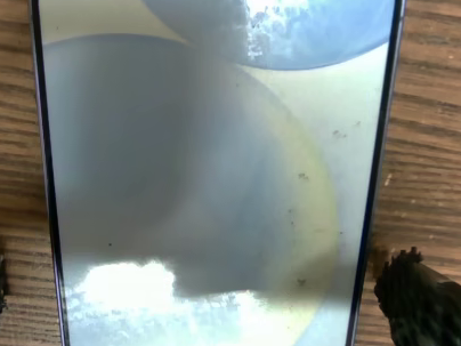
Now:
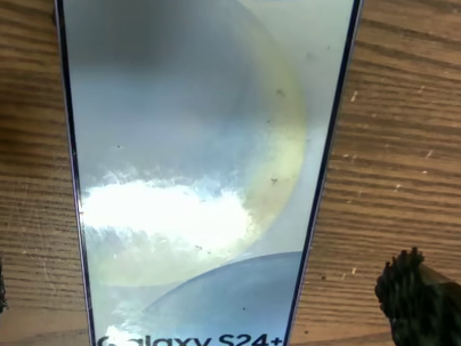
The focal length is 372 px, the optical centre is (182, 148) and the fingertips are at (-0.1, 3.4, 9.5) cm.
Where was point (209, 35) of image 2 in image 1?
[216, 114]
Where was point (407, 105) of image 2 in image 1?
[453, 189]
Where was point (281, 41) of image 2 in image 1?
[301, 118]
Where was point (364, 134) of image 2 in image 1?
[403, 223]
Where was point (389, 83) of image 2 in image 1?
[429, 164]
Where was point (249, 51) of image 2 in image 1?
[264, 131]
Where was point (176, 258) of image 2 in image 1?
out of view
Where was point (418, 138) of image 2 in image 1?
out of view
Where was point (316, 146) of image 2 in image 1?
[350, 245]
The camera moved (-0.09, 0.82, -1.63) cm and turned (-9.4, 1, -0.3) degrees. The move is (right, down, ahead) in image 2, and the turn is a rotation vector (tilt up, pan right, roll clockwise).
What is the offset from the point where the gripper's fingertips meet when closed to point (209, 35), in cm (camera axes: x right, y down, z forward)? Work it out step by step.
Same point in image 1: (216, 114)
Lens distortion: small
Corrected for the turn = (216, 114) rotated by (9.4, -1, 0.3) degrees = (211, 51)
Parallax in y = 51 - 35 = 16 px
Pixels from centre = 51 - 148 = -97 px
Depth = (focal length · move down - pixels from centre · move ahead) / parallax = (372 · 0.82 - (-97) · (-1.63)) / 16 = (305.04 - 158.11) / 16 = 146.93 / 16 = 9.2 cm
Right of the camera = (x - centre x) · depth / focal length = (209 - 182) · 9.2 / 372 = 0.7 cm
Down from the camera = (y - centre y) · depth / focal length = (35 - 148) · 9.2 / 372 = -2.8 cm
Offset = (right, down, depth) - fingertips = (0.7, -2.8, 9.2) - (-0.1, 3.4, 9.5) = (0.8, -6.2, -0.3) cm
Is that point where the fingertips would close? no
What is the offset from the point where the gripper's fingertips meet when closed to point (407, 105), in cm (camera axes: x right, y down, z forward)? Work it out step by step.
Same point in image 1: (453, 189)
Lens distortion: small
Corrected for the turn = (453, 189) rotated by (9.4, -1, 0.3) degrees = (442, 129)
Parallax in x = 442 - 407 = 35 px
Pixels from centre = 442 - 182 = 260 px
Depth = (focal length · move right - pixels from centre · move ahead) / parallax = (372 · (-0.09) - 260 · (-1.63)) / 35 = (-33.48 - (-423.8)) / 35 = 390.32 / 35 = 11.2 cm
Right of the camera = (x - centre x) · depth / focal length = (407 - 182) · 11.2 / 372 = 6.8 cm
Down from the camera = (y - centre y) · depth / focal length = (105 - 148) · 11.2 / 372 = -1.3 cm
Offset = (right, down, depth) - fingertips = (6.8, -1.3, 11.2) - (-0.1, 3.4, 9.5) = (6.9, -4.7, 1.7) cm
Is that point where the fingertips would close? no
